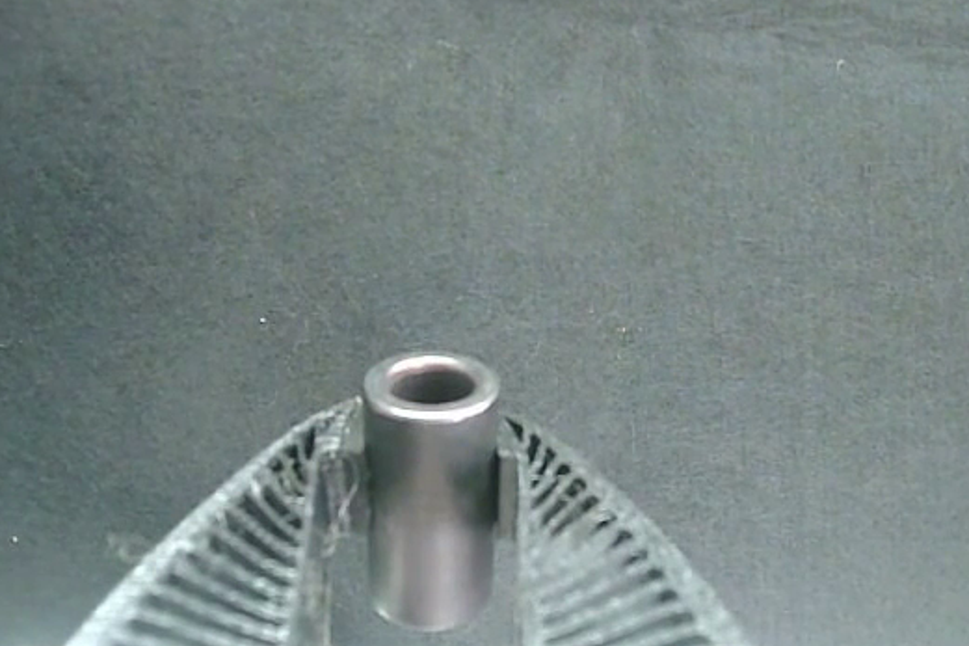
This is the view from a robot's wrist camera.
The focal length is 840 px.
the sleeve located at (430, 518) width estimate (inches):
0.8
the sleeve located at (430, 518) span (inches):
1.7
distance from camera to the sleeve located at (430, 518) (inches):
4.8
